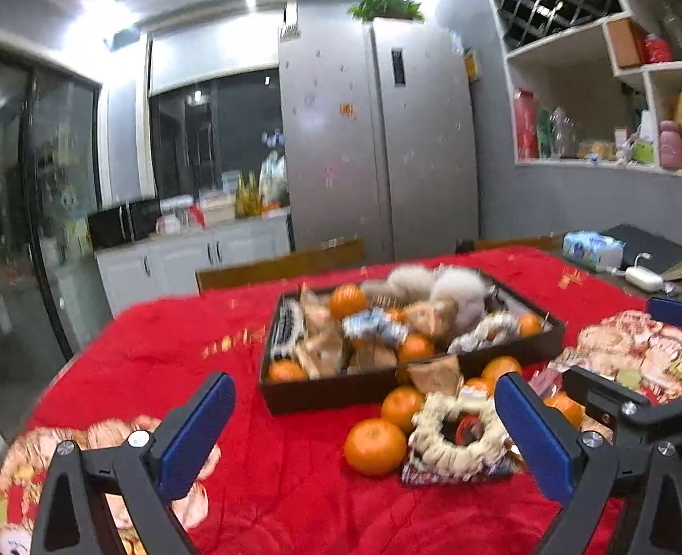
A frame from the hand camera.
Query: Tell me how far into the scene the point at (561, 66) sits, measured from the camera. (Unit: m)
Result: ~0.813 m.
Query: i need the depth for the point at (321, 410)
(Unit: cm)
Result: ~26.0 cm.
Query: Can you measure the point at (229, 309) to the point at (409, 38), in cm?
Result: ~141.5 cm.
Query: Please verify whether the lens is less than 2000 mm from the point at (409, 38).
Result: Yes.
